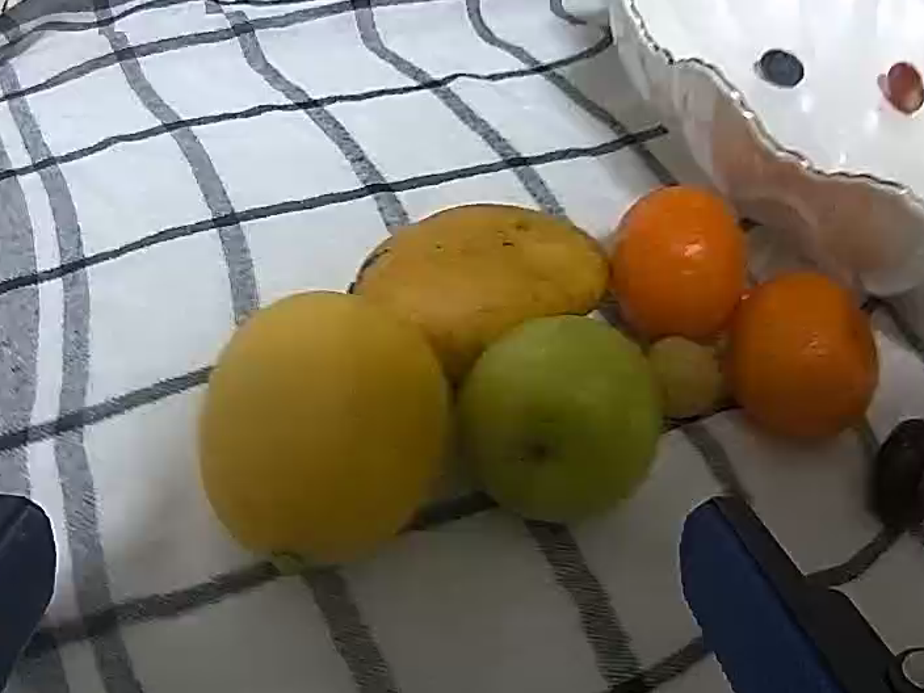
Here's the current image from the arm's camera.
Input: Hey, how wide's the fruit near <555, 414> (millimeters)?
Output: Looks like 45 mm.
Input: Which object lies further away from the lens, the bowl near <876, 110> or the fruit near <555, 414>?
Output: The bowl, it's more distant.
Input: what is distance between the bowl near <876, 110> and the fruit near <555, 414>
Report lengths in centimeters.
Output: roughly 28.4 cm
